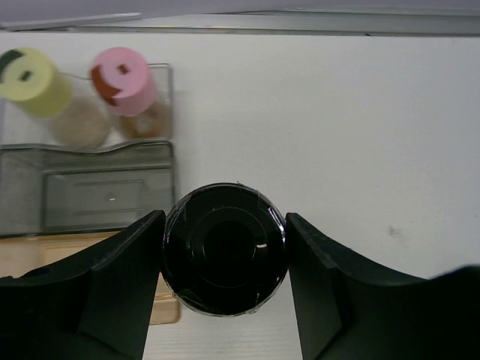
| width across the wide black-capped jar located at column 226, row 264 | 2.0 in. |
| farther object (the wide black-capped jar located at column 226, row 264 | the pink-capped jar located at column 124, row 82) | The pink-capped jar. |
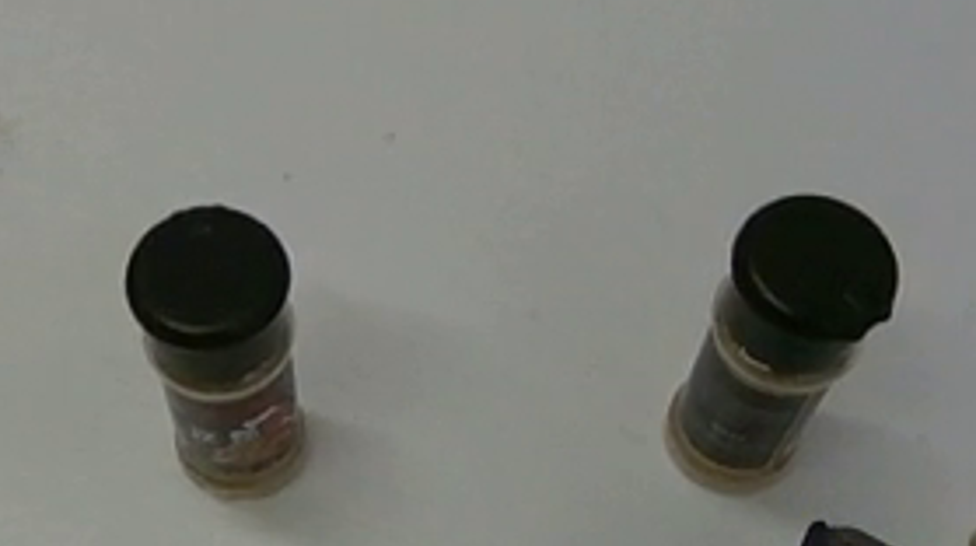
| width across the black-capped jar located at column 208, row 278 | 1.4 in. |
